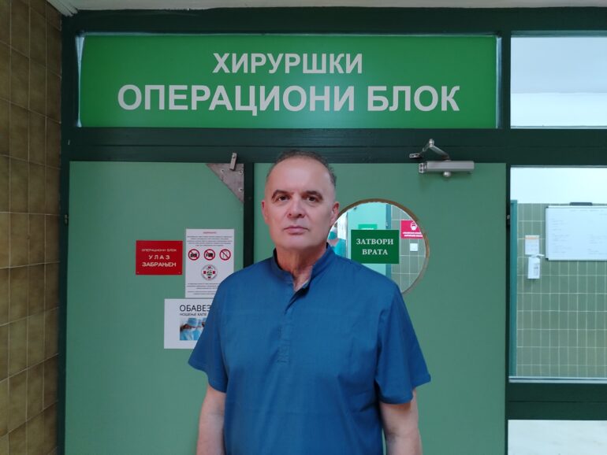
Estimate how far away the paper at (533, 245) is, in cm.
466.7
